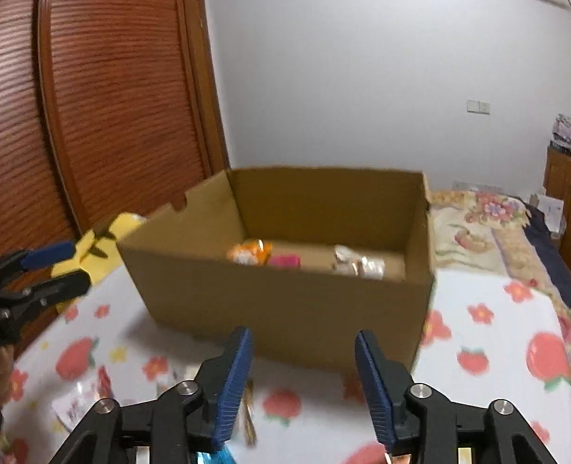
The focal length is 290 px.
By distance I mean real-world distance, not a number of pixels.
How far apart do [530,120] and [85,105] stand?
244.3 centimetres

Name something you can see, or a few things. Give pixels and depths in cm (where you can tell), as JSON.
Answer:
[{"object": "blue wrapper", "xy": [218, 462], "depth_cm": 16.3}, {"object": "silver pouch", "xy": [358, 264], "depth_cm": 36.0}, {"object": "pink packet", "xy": [285, 259]}, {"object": "orange-and-white pouch", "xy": [249, 251], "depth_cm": 42.3}, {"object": "floral cover", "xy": [488, 227], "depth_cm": 93.2}, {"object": "open cardboard box", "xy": [283, 306], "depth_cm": 21.2}]

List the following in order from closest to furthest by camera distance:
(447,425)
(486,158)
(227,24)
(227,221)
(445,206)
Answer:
(447,425), (227,221), (445,206), (486,158), (227,24)

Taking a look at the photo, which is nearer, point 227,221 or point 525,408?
point 525,408

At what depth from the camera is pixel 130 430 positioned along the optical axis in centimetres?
5.9

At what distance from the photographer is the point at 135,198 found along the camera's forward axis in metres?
0.959

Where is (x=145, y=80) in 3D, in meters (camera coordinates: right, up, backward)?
(-0.551, 0.601, -0.918)

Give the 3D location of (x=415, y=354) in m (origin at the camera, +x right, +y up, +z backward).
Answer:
(0.099, -0.093, -0.189)

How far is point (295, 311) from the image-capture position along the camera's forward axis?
209mm

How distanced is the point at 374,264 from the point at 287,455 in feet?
0.862

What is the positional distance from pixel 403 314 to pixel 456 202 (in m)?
1.157

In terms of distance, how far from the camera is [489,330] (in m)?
0.241

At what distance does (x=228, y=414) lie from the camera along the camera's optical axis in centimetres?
7.4

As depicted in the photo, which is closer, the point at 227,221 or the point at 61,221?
the point at 227,221

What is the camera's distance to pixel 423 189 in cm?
30.0

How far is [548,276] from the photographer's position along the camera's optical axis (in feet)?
2.005

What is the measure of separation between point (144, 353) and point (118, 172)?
0.804 m

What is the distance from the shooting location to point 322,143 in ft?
6.855
